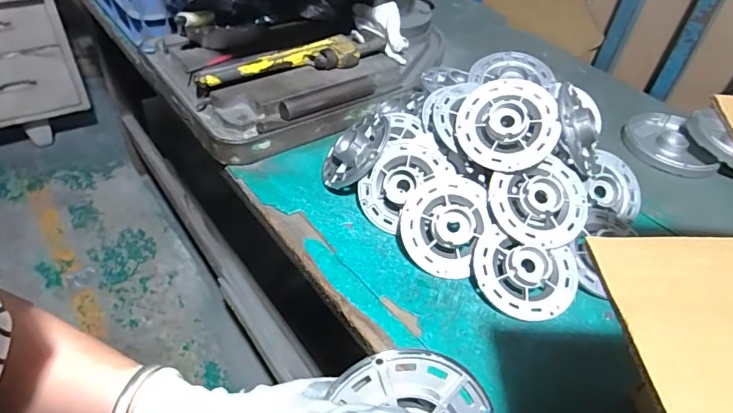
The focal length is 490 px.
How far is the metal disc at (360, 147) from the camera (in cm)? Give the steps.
Opposite edges: (385, 116), (326, 187)
True size ≈ 11.6 cm
Size in the image = √((385 − 326)² + (187 − 116)²) = 92 px
Distance = focal length × true size ÷ size in the image = 490 × 11.6 ÷ 92 = 61.8 cm
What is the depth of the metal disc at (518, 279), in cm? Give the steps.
Opposite edges: (471, 261), (577, 291)
True size ≈ 11.5 cm
Size in the image = √((577 − 471)² + (291 − 261)²) = 110 px
Distance = focal length × true size ÷ size in the image = 490 × 11.5 ÷ 110 = 51.2 cm
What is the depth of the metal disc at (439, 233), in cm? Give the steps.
Opposite edges: (447, 175), (447, 279)
True size ≈ 11.4 cm
Size in the image = 279 − 175 = 104 px
Distance = focal length × true size ÷ size in the image = 490 × 11.4 ÷ 104 = 53.7 cm
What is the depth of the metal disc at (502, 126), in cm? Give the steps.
Opposite edges: (454, 126), (561, 126)
True size ≈ 12.0 cm
Size in the image = 561 − 454 = 107 px
Distance = focal length × true size ÷ size in the image = 490 × 12.0 ÷ 107 = 55.0 cm
